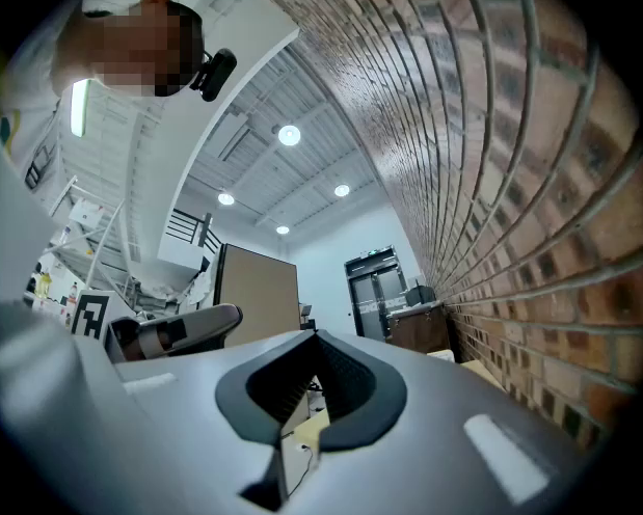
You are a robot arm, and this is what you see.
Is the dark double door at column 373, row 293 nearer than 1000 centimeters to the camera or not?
yes
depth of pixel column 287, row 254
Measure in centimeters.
approx. 754.2 centimeters
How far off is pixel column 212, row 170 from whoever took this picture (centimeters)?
approx. 412.7 centimeters
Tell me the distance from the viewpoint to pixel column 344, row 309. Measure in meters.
approx. 5.395 meters
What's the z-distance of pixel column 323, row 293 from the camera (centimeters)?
approx. 597.5 centimeters
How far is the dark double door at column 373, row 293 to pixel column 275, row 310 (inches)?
approx. 168.8 inches
